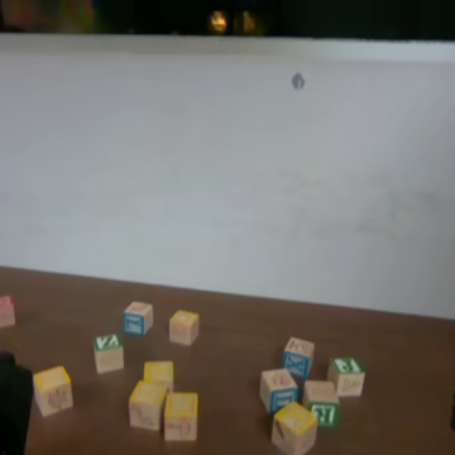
What does the arm have to do, in the gripper's frame, to bring its fingertips to the plain wooden block at [147, 397]? Answer in centimeters. Digits only. Count left and down and forward as positive.
[7.4, 24.5, 22.1]

how much further does the gripper need to advance to be level with the cube at [52, 379]
Answer in centimeters. Digits only.
24.0

The cube at [52, 379] sideways from the fingers: how far? Answer in centimeters. Digits only. Use signs: + is left.
17.4

